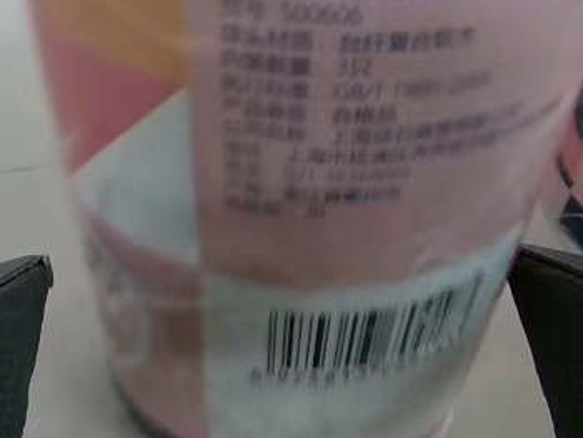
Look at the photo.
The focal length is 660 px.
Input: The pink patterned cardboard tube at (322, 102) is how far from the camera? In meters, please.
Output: The depth is 0.057 m.
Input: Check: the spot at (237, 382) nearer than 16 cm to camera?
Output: Yes.
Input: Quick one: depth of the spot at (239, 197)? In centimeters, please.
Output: Its depth is about 6.4 cm.
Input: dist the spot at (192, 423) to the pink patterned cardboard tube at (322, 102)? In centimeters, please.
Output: Approximately 5.6 cm.
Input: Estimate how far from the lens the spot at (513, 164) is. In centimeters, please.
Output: Its depth is about 6.8 cm.
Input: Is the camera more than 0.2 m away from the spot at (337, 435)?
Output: No.
